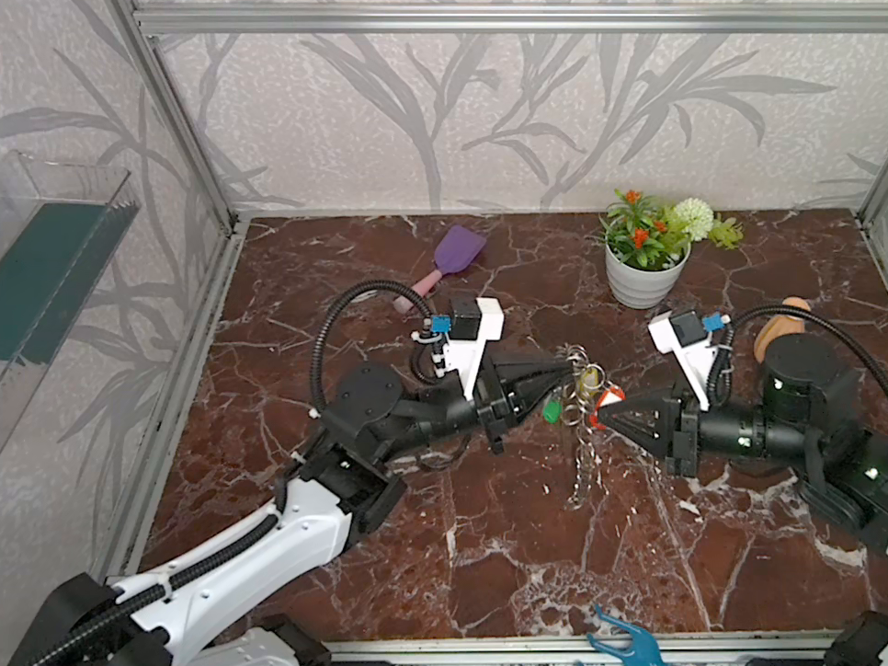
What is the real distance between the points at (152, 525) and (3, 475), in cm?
19.3
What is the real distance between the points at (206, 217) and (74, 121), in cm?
36.2
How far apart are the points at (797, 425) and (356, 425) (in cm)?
36.7
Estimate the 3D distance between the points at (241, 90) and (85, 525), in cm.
65.8
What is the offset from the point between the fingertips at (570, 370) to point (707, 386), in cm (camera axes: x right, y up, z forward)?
11.7, -0.5, -6.7
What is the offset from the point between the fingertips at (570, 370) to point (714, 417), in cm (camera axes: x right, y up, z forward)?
12.6, -3.4, -6.0
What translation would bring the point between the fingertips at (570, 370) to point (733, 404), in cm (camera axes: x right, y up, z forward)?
14.5, -2.4, -5.3
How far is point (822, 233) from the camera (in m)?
1.214
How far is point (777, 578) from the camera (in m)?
0.842
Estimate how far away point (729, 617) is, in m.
0.808
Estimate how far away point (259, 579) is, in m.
0.506
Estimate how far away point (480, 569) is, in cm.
84.4
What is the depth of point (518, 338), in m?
1.068
